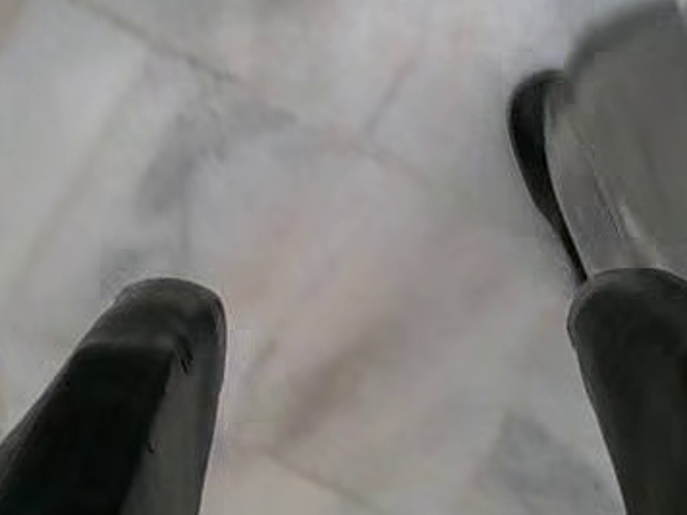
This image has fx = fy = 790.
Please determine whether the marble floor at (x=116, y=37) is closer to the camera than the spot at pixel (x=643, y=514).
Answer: nope
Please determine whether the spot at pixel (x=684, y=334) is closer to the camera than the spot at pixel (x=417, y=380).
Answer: yep
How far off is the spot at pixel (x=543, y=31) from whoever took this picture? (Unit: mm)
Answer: 579
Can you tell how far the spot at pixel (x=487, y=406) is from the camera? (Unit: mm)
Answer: 636
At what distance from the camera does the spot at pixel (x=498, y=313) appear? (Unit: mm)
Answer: 621
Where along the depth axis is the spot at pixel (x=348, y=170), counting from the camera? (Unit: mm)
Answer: 623
